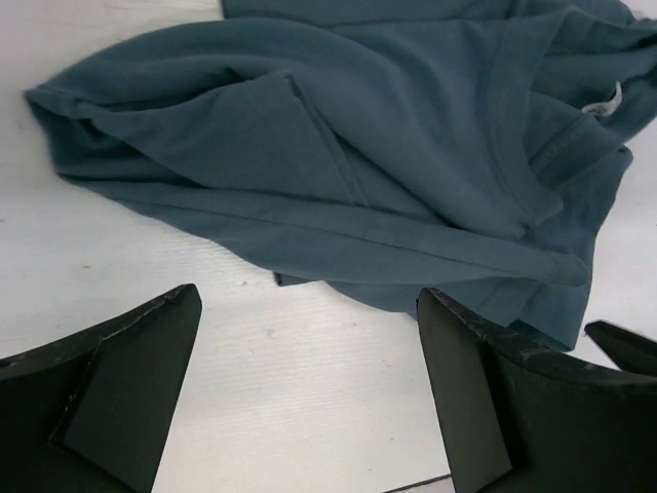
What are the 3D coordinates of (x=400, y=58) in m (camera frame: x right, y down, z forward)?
(0.046, -0.111, 0.232)

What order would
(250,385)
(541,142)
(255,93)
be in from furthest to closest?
1. (250,385)
2. (541,142)
3. (255,93)

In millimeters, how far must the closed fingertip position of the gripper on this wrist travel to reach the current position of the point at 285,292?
138

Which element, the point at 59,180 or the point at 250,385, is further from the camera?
the point at 250,385

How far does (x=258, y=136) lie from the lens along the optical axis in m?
0.20

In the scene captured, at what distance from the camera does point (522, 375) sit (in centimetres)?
7.2

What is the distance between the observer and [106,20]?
0.20 m

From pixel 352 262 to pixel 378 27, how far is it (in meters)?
0.14

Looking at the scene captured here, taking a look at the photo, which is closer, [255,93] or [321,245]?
[255,93]

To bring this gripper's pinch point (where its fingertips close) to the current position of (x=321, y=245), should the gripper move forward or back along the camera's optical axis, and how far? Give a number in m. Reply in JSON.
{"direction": "forward", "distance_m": 0.080}

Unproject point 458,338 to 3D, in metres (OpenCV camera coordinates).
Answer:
(0.036, 0.023, 0.105)

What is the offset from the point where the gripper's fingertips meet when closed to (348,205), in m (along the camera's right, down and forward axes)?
(0.021, -0.042, 0.081)

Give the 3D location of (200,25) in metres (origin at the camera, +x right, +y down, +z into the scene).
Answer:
(-0.060, -0.112, 0.199)

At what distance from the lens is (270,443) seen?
0.33 metres

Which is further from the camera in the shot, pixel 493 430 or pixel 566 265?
pixel 566 265

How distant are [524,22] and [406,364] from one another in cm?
26.4

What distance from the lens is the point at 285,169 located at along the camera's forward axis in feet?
0.72

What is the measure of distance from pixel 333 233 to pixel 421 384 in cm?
20.6

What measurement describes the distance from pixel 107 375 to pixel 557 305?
12.30 inches

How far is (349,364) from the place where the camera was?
327 millimetres

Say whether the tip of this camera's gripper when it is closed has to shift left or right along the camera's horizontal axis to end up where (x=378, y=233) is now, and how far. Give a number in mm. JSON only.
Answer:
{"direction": "right", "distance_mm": 38}

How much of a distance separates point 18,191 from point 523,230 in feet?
0.98

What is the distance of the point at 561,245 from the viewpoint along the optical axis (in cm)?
32.9

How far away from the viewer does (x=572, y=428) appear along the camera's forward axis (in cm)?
5.8

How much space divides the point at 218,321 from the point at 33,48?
0.598 ft

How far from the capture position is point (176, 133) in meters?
0.19

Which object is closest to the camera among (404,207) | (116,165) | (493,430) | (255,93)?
(493,430)
